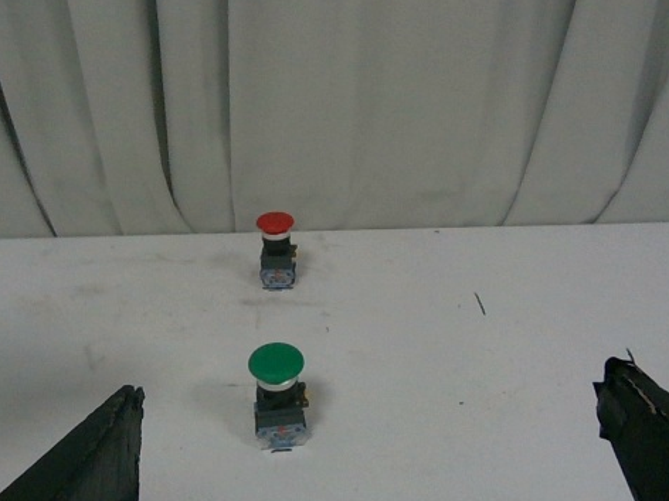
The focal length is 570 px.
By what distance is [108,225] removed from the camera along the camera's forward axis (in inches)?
26.89

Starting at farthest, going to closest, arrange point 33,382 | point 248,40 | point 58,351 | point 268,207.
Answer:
1. point 268,207
2. point 248,40
3. point 58,351
4. point 33,382

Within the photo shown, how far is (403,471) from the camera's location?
1.298 ft

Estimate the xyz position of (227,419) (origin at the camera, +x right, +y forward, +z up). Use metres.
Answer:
(-0.084, 0.436, -0.133)

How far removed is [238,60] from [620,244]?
48.3 cm

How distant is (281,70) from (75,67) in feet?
0.696

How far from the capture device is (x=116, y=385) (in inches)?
18.36

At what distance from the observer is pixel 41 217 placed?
671 mm

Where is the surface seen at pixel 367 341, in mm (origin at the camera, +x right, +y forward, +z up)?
(30, 522, -84)

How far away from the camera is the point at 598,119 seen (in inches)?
24.56

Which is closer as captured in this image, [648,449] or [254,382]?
[648,449]

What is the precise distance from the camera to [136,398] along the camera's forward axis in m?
0.106

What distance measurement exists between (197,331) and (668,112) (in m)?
0.546

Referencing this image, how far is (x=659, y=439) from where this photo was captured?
0.286ft

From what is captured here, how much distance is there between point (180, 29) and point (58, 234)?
312 millimetres

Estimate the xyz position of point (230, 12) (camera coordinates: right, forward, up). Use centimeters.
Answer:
(-9.9, 53.3, 22.6)

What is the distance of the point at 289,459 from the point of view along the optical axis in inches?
15.87

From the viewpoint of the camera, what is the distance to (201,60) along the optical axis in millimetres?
563

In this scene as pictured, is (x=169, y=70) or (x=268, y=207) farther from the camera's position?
(x=268, y=207)

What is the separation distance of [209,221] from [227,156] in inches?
3.80

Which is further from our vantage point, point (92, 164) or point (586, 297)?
point (92, 164)

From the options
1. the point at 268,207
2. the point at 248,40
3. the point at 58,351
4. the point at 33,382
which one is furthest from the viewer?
the point at 268,207

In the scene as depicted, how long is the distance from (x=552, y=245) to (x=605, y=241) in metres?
0.069
